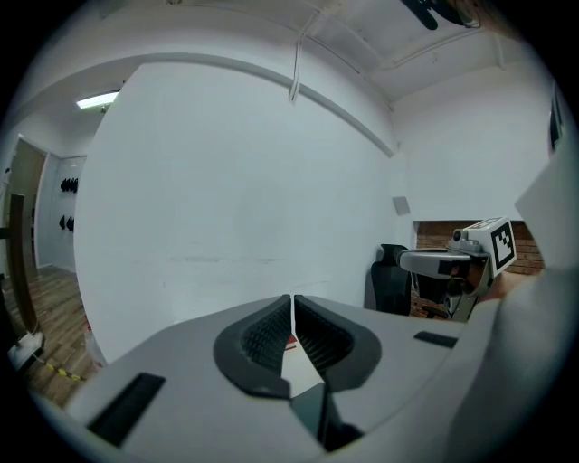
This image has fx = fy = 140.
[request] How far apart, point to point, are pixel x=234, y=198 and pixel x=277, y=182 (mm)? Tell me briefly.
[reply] I'd say 214 mm.
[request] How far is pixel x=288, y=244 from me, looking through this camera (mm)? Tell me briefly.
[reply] Estimated at 662 mm.
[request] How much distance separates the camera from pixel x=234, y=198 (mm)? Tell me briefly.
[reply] Estimated at 541 mm.
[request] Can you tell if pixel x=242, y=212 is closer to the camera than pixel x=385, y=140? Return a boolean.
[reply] True
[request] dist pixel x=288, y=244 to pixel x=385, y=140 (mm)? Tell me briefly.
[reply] Best guess: 1526 mm.
